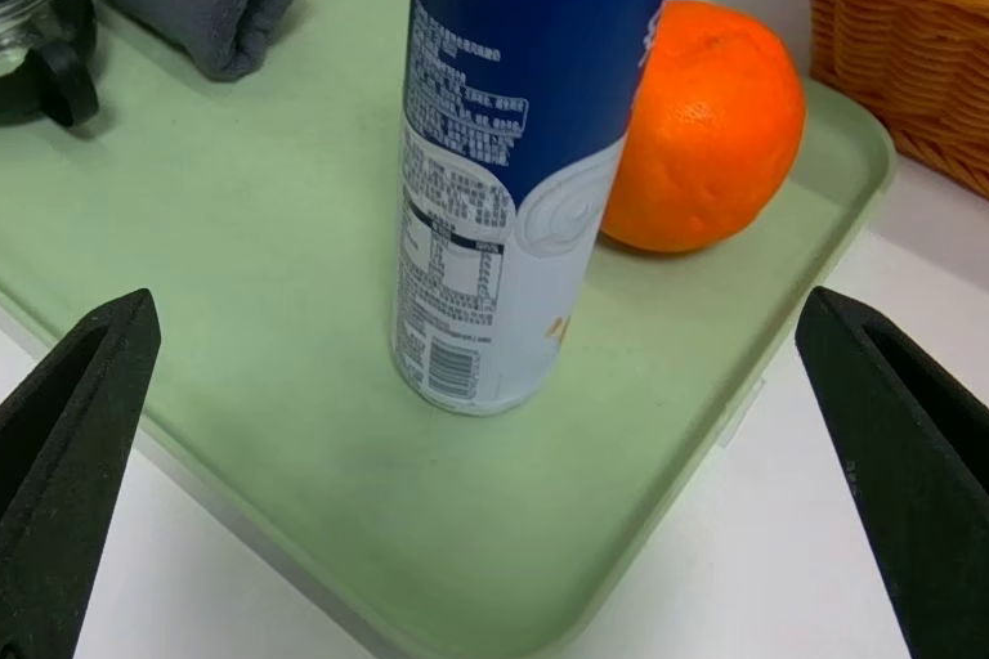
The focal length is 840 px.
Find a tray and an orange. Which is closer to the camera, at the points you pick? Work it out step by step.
Tray: at (242, 218), depth ≈ 29.2 cm
Orange: at (706, 128), depth ≈ 23.3 cm
Depths: 23.3 < 29.2
Answer: orange
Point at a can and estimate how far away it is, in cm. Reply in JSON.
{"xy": [519, 142], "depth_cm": 15.7}
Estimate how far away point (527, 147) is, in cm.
15.8
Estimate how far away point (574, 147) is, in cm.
16.0
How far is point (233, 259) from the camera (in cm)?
28.2
